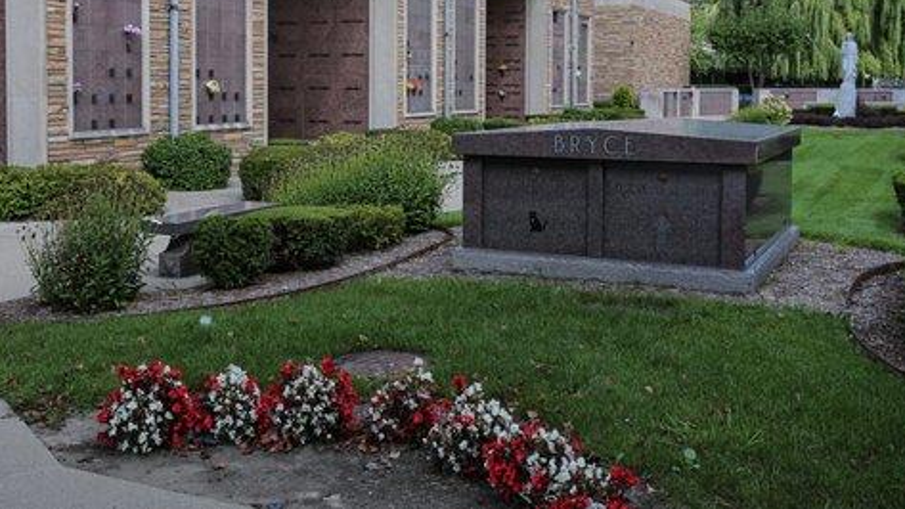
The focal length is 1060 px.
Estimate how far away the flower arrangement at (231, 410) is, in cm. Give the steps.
Opposite edges: (233, 363), (233, 445)
Real size ≈ 37.6 cm
Size in the image = 445 - 363 = 82 px
Distance = focal length · real size / size in the image = 1060 · 37.6 / 82 = 486.0 cm
